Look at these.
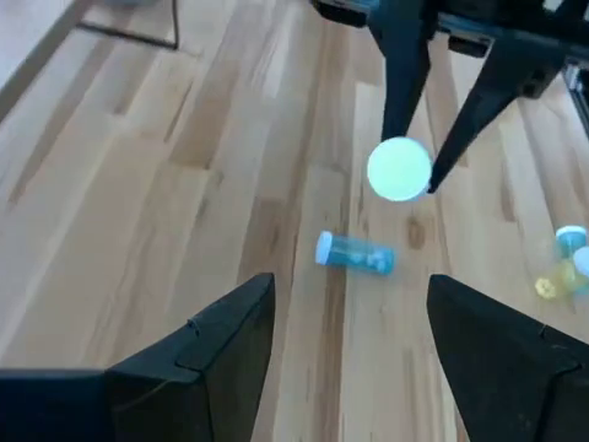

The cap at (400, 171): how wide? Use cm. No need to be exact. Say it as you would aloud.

three centimetres

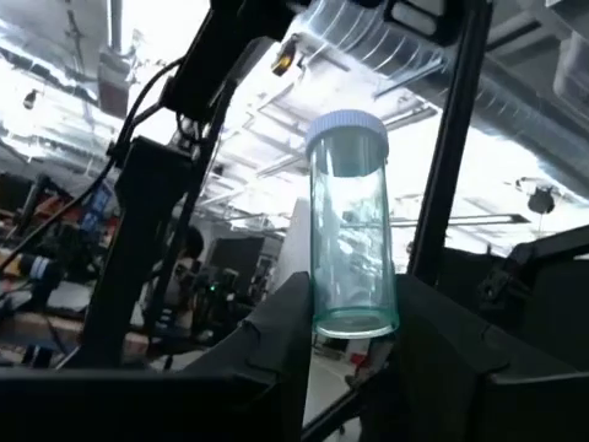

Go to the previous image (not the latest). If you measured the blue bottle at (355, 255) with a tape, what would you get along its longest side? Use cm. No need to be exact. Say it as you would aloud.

seven centimetres

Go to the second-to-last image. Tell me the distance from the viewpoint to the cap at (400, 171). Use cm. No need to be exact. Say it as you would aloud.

seventeen centimetres

